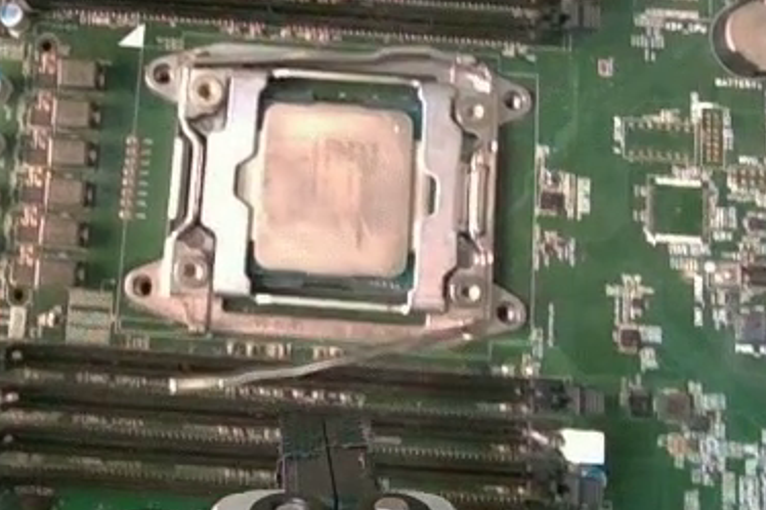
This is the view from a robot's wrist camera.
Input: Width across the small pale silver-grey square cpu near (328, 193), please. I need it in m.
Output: I'd put it at 0.041m.
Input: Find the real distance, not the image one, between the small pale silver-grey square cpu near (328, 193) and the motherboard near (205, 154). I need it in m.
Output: Approximately 0.033m.
